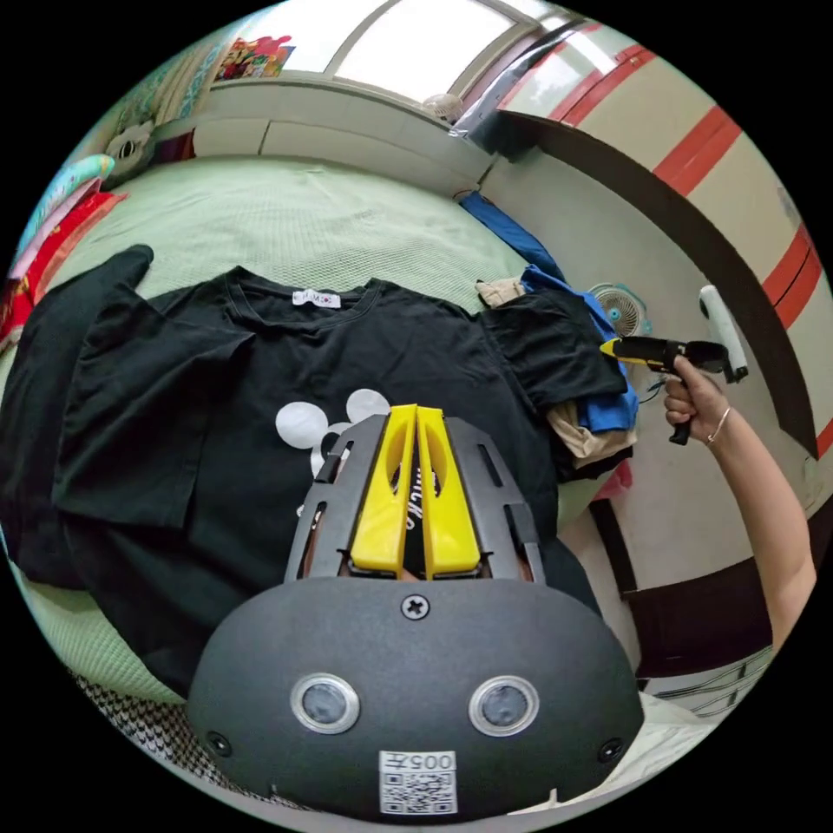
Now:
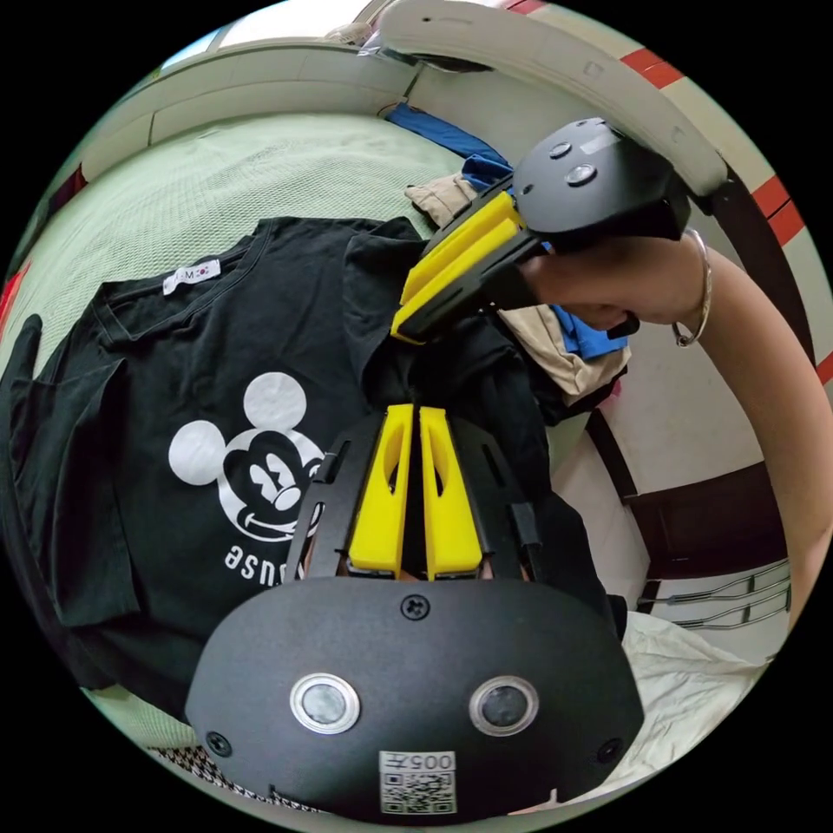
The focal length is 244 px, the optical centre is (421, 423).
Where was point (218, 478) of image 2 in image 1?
[314, 447]
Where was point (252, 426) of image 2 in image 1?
[349, 421]
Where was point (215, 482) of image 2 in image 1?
[310, 449]
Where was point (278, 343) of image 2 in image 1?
[378, 371]
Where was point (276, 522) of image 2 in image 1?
hidden
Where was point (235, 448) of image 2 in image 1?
[333, 431]
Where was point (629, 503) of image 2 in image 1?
[628, 599]
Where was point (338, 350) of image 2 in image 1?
[419, 390]
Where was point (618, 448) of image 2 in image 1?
[623, 541]
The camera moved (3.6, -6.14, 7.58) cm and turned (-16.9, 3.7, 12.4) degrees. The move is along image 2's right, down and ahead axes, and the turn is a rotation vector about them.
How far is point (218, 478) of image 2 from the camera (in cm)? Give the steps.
Same point in image 1: (314, 447)
Lens distortion: too large to triangulate
Estimated depth ≈ 14.9 cm
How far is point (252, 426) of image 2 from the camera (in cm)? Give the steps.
Same point in image 1: (349, 421)
Lens distortion: too large to triangulate
Estimated depth ≈ 17.2 cm
